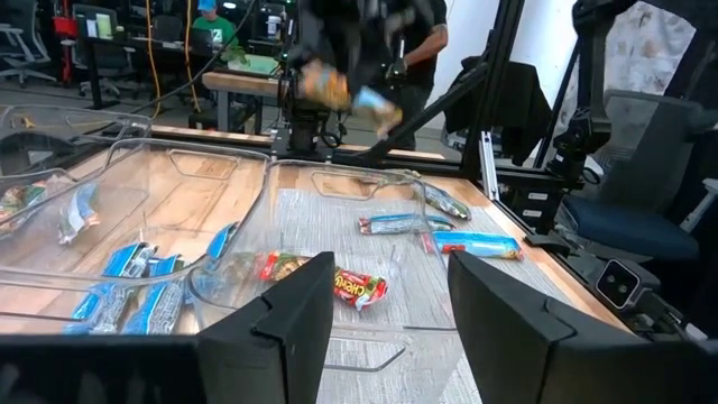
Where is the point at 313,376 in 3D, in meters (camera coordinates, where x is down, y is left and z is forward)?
(0.038, 0.011, 0.080)

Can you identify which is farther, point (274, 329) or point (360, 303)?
point (360, 303)

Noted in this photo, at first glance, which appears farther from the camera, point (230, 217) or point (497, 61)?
point (497, 61)

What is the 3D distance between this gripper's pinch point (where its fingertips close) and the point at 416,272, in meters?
0.328

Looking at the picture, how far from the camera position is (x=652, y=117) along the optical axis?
1868 mm

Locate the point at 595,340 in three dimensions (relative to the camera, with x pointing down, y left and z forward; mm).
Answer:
(21, -37, 57)

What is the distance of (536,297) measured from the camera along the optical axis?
7.4cm

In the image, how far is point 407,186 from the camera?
68.7cm

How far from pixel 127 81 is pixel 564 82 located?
12.845 ft

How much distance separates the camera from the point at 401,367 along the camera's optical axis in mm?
289

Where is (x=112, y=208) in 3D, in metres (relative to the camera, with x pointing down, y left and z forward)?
(0.003, 0.331, 0.477)

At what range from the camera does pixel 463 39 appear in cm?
340.4

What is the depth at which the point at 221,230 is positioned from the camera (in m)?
0.451

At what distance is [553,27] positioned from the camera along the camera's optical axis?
306.8 centimetres

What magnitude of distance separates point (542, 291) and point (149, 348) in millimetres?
459

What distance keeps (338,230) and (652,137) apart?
2.121 meters

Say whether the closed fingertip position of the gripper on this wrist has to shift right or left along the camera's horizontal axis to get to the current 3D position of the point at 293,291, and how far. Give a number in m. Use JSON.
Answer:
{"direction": "left", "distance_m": 0.025}

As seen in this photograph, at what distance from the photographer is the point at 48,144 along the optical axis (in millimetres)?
596

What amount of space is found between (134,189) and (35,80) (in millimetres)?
4532

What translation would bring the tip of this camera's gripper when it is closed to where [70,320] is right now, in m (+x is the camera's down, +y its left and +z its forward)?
(0.071, 0.240, 0.173)

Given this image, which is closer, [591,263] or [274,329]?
[274,329]

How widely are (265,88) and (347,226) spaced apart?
6.193ft

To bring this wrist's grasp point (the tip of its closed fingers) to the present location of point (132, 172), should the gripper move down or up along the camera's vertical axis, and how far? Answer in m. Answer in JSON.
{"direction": "up", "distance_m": 0.075}

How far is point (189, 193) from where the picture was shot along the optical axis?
0.559 meters

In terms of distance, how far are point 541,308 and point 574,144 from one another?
0.853 metres

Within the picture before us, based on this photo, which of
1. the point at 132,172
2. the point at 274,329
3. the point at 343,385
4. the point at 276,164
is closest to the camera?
the point at 274,329

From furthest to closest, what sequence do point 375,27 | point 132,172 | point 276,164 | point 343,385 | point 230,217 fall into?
point 276,164, point 132,172, point 230,217, point 375,27, point 343,385
